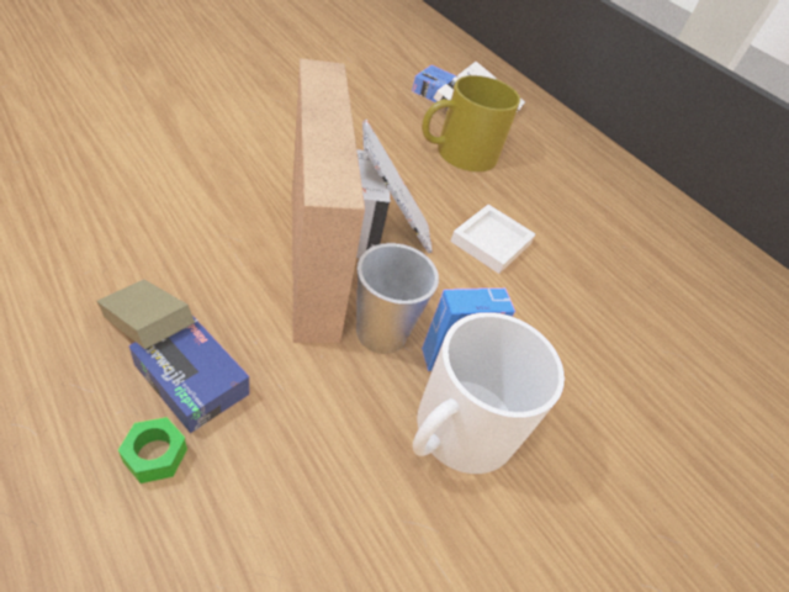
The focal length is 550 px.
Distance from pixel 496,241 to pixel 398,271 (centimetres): 18.1 cm
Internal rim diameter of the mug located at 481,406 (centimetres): 8.5 cm
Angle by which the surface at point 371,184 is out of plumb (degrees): 90°
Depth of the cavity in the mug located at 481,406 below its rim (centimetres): 9.1 cm
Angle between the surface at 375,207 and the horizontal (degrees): 90°
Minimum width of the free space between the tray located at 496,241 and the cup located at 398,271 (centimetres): 13.4 cm
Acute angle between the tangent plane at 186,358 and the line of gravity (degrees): 90°
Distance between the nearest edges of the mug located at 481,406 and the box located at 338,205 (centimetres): 8.9 cm
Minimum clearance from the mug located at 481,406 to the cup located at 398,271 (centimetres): 3.7 cm
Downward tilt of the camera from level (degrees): 47°
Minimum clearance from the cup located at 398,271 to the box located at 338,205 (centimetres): 0.6 cm
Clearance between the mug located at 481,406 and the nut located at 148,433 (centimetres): 16.6 cm
